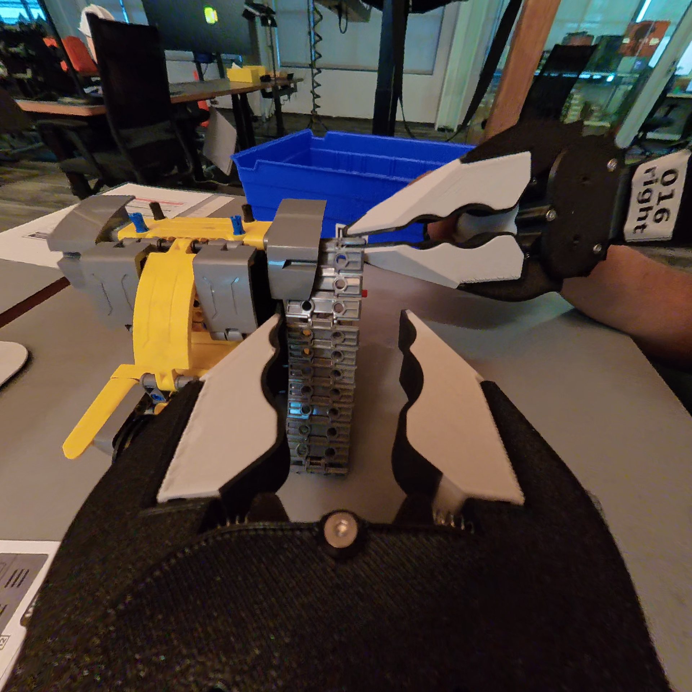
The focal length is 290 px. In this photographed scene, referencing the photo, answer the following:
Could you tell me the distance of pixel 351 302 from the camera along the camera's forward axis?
0.442 feet

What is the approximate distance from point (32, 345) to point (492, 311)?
1.408 ft

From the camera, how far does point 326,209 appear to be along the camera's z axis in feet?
1.08

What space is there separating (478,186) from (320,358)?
117 mm

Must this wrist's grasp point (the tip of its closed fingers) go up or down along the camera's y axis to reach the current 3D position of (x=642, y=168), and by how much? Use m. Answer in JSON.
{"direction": "up", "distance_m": 0.080}

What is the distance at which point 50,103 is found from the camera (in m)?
1.45

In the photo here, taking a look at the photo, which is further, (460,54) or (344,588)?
(460,54)

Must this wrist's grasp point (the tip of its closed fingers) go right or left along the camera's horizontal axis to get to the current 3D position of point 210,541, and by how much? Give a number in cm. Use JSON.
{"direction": "left", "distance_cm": 2.3}

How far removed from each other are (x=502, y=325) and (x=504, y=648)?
292mm

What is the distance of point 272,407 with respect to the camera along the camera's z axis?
3.26 inches

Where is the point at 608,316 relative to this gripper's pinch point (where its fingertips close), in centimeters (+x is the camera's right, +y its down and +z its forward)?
(25.9, -1.5, 13.4)

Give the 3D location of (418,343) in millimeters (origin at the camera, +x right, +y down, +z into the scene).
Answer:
(28, -1, 110)

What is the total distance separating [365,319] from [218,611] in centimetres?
25.9

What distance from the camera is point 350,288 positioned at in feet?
0.44

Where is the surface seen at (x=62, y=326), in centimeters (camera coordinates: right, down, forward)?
(-26.0, -1.8, 26.6)

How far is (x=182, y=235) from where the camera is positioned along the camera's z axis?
134 millimetres

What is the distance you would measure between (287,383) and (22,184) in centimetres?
408.6

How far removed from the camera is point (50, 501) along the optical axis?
0.16 metres

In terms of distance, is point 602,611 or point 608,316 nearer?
point 602,611

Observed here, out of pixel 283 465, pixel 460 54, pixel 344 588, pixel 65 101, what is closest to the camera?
pixel 344 588

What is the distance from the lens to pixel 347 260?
0.14 m

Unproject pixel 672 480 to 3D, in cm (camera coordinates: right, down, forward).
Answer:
(20.7, 8.6, 18.4)

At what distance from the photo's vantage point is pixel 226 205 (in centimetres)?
49.3

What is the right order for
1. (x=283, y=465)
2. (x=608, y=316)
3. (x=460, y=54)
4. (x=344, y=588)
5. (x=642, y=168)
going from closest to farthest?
(x=344, y=588)
(x=283, y=465)
(x=642, y=168)
(x=608, y=316)
(x=460, y=54)

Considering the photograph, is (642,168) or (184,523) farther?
(642,168)

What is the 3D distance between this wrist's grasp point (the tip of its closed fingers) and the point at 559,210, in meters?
0.13

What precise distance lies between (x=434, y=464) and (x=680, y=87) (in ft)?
18.51
